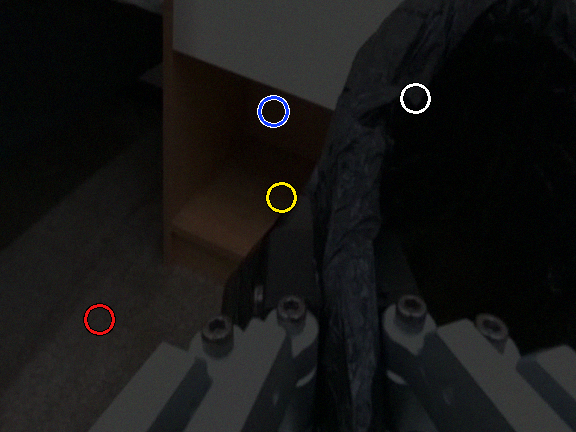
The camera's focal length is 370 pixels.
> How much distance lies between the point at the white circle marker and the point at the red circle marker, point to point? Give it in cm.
around 54 centimeters
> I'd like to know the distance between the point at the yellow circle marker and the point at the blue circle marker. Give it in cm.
around 18 centimeters
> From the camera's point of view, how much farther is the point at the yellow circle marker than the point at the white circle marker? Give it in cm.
around 57 centimeters
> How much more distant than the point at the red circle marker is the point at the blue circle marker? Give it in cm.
around 26 centimeters
